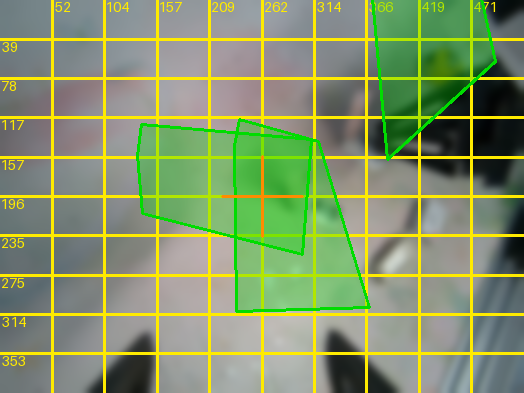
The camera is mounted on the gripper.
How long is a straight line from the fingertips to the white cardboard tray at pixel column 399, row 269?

28.1 cm

